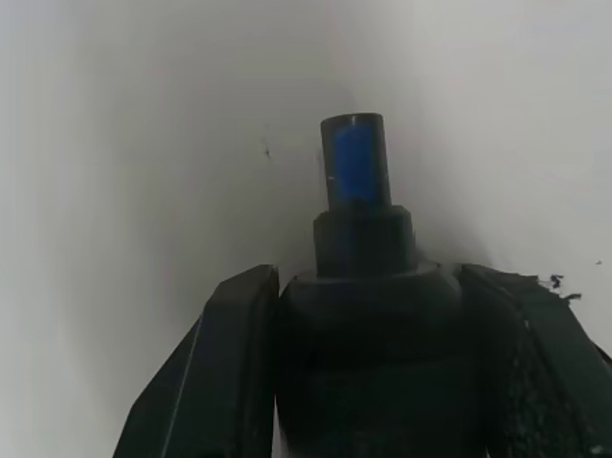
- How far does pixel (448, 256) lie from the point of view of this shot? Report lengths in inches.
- 3.7 in.
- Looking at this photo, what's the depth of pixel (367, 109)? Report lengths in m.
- 0.097 m.
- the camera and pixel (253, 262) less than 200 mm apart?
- Yes.
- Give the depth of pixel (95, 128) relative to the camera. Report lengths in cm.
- 10.8 cm.
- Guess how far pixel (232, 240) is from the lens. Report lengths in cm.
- 10.2 cm.
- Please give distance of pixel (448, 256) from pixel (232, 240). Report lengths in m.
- 0.039 m.
